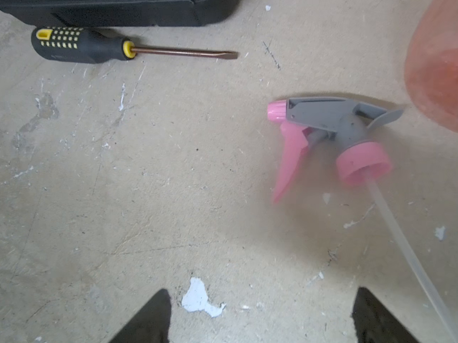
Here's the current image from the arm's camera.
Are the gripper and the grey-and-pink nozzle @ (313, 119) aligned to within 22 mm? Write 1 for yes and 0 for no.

0

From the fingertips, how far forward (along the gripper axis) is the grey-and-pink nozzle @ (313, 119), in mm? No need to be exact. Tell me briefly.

100 mm forward.

